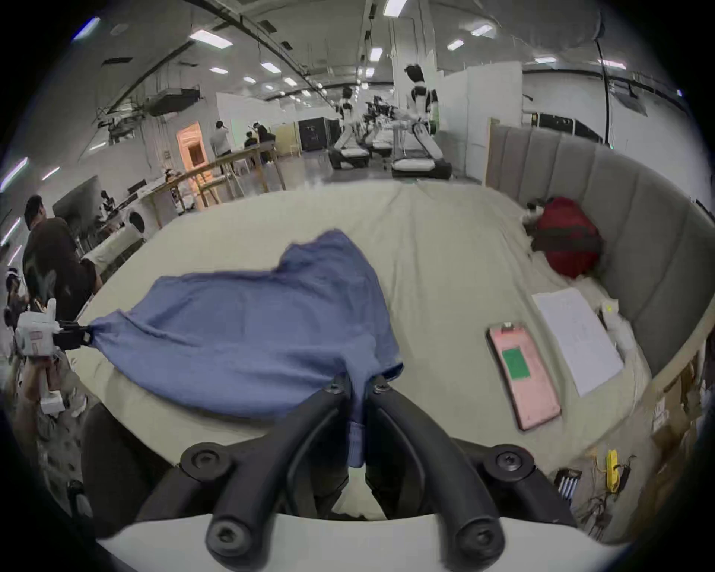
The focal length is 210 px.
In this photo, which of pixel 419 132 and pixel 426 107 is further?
pixel 419 132

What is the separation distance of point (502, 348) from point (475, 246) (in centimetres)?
29.4

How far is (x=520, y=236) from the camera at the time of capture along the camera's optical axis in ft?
1.621

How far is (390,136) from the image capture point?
3898mm

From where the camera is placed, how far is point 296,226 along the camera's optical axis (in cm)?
62.5

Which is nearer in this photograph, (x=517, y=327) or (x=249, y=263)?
(x=517, y=327)

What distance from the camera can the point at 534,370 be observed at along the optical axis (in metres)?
0.216

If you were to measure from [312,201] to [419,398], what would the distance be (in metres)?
0.792

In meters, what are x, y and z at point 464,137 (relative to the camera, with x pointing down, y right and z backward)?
(-2.193, 1.575, -2.350)

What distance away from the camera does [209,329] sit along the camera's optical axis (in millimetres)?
309

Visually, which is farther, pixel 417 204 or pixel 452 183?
pixel 452 183

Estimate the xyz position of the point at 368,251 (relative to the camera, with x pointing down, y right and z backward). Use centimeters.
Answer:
(-8.0, 2.5, -47.6)

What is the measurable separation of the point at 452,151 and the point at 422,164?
1354 mm

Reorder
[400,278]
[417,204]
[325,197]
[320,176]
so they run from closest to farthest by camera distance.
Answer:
1. [400,278]
2. [417,204]
3. [325,197]
4. [320,176]

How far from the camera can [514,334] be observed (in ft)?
0.880

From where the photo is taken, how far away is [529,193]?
0.576m

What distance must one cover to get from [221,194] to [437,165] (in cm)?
364.9

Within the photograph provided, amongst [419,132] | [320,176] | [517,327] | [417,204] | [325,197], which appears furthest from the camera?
[320,176]

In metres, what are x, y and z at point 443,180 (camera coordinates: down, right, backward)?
(-1.229, 0.990, -2.119)

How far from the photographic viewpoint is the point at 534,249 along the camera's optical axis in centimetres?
43.6

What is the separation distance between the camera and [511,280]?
0.364m

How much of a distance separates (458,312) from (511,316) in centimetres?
10.2

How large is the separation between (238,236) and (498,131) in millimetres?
1204
